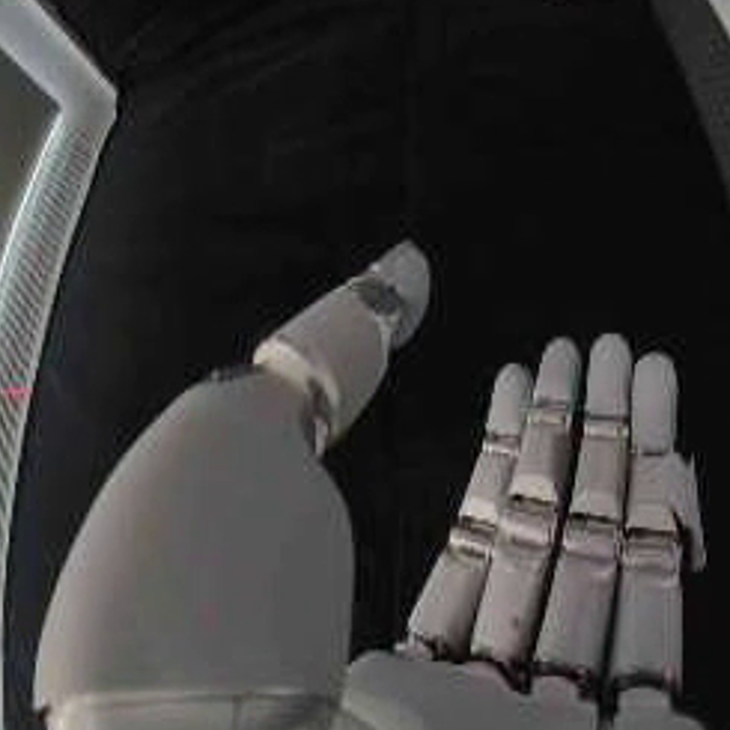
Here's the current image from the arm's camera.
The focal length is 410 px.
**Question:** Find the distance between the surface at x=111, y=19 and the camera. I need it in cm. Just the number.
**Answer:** 125

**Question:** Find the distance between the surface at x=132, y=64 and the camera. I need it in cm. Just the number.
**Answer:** 142

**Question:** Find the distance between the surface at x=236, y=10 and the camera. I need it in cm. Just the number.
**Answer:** 129

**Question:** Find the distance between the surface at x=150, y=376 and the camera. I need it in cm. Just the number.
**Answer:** 93

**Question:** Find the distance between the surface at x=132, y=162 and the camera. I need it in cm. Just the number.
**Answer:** 129

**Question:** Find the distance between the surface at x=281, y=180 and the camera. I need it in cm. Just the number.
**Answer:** 94

